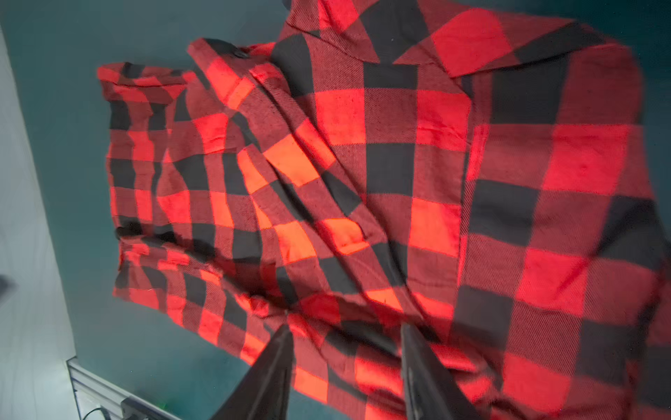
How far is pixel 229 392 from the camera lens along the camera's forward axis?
0.34 metres

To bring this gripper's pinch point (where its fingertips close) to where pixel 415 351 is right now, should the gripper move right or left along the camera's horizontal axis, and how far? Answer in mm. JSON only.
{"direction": "right", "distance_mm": 27}

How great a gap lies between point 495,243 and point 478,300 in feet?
0.15

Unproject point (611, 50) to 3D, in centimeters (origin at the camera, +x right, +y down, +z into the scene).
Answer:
(16.6, -8.8, 14.3)

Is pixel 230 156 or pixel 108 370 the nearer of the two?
pixel 230 156

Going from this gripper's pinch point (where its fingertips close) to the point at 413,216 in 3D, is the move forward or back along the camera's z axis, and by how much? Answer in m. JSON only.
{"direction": "forward", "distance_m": 0.100}

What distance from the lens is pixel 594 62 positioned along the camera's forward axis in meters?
0.15

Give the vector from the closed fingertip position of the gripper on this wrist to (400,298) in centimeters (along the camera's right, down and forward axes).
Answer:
(5.5, 2.6, 11.3)

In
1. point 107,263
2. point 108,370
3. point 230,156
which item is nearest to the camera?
point 230,156

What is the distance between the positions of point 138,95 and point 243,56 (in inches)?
7.75

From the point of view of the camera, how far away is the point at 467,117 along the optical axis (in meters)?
0.17

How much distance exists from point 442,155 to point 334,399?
231 mm

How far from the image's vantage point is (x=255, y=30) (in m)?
0.24

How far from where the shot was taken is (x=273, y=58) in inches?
8.01

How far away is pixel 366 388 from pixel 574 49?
0.925 ft

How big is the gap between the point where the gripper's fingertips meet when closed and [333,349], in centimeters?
14.1

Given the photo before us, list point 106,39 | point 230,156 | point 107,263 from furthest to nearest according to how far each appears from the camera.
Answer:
point 107,263 → point 106,39 → point 230,156

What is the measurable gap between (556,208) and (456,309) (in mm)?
99

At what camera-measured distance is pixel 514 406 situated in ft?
0.61

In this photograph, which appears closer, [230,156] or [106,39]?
[230,156]

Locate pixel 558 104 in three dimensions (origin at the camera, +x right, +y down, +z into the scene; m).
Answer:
(0.144, -0.061, 0.154)

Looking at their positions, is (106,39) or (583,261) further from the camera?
(106,39)

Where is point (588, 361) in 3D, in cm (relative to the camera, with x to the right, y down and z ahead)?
(17.0, 10.1, 16.0)

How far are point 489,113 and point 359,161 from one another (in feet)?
0.32

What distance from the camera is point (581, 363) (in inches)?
6.35

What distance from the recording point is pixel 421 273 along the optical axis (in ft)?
0.65

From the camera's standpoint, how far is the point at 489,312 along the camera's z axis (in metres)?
0.18
